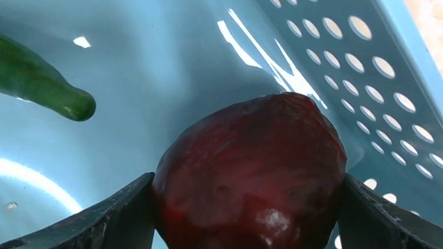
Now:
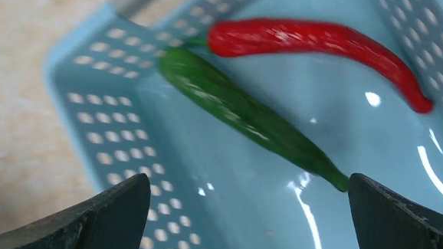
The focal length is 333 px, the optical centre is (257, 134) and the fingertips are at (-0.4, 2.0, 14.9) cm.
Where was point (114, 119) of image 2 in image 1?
out of view
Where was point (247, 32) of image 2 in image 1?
out of view
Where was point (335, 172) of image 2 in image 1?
[56, 86]
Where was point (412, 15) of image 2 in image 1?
out of view
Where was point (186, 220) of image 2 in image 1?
out of view
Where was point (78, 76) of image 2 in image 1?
out of view
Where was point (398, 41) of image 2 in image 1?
out of view
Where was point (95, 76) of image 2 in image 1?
out of view
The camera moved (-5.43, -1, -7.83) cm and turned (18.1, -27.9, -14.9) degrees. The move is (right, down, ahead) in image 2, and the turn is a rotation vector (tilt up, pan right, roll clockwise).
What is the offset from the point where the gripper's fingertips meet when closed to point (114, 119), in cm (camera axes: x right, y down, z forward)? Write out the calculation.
Match in image 1: out of view, so can't triangulate
Depth ≈ 23.2 cm
Right of the camera = (x - centre x) * depth / focal length = (114 - 257) * 23.2 / 333 = -10.0 cm
Down from the camera = (y - centre y) * depth / focal length = (119 - 134) * 23.2 / 333 = -1.0 cm
From the fingertips = (right, down, depth) - fingertips = (-10.0, -1.0, 23.2) - (-0.4, 2.0, 14.9) = (-9.6, -3.0, 8.3) cm
Is that point where the fingertips would close? no
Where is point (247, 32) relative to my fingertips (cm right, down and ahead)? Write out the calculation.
Match in image 1: out of view, so can't triangulate
Depth ≈ 22.2 cm
Right of the camera = (x - centre x) * depth / focal length = (247 - 257) * 22.2 / 333 = -0.7 cm
Down from the camera = (y - centre y) * depth / focal length = (32 - 134) * 22.2 / 333 = -6.8 cm
From the fingertips = (right, down, depth) - fingertips = (-0.7, -6.8, 22.2) - (-0.4, 2.0, 14.9) = (-0.3, -8.8, 7.3) cm
Is that point where the fingertips would close? no
